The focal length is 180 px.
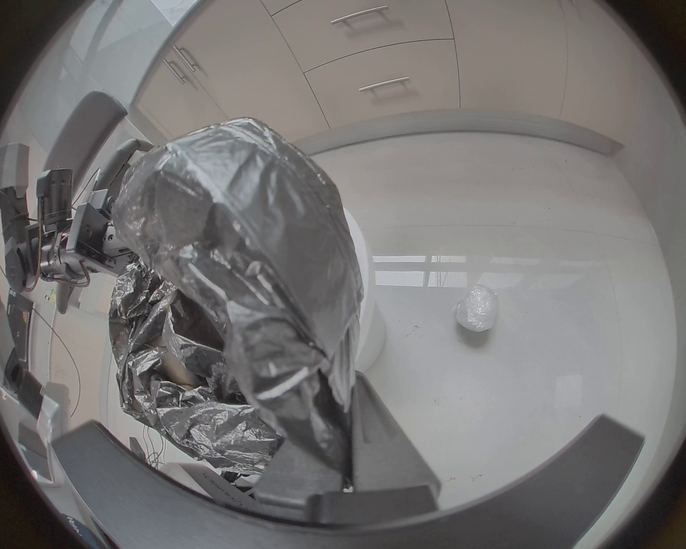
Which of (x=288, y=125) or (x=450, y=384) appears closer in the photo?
(x=450, y=384)

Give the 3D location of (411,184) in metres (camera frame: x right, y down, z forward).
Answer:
(0.189, -0.249, 0.465)

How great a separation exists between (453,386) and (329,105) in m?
0.83

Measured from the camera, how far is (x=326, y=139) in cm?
66.7

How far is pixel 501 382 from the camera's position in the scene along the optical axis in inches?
8.77

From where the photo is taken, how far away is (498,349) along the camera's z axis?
247 mm

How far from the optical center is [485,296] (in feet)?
0.80

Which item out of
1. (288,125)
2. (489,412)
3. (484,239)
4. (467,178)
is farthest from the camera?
(288,125)

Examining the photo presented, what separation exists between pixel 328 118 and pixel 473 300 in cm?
70.5

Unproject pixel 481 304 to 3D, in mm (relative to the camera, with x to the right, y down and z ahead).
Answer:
(214, 46, 244)

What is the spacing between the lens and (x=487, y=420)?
20.5cm

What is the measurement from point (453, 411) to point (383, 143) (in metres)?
0.81

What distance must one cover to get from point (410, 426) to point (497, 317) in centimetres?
24.3

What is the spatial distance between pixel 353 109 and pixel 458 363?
756 millimetres

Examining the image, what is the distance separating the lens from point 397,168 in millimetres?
512

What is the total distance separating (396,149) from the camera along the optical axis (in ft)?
1.84

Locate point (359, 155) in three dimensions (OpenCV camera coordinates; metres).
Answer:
(0.062, -0.445, 0.616)

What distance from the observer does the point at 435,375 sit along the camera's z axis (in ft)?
0.89

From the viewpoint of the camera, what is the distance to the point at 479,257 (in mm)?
323

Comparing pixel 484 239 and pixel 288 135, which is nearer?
pixel 484 239

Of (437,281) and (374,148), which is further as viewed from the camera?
(374,148)

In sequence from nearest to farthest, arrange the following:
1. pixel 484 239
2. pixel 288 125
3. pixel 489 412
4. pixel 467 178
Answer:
pixel 489 412, pixel 484 239, pixel 467 178, pixel 288 125

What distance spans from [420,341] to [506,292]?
0.621 feet
